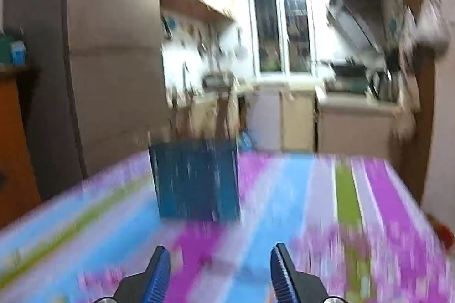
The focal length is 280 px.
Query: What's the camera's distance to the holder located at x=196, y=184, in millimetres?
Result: That's 438 millimetres.
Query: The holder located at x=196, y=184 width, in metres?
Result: That'd be about 0.142 metres.
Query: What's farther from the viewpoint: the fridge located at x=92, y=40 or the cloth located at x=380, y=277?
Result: The fridge, it's more distant.
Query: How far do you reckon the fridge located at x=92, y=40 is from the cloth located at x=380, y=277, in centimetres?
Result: approx 107.3 centimetres
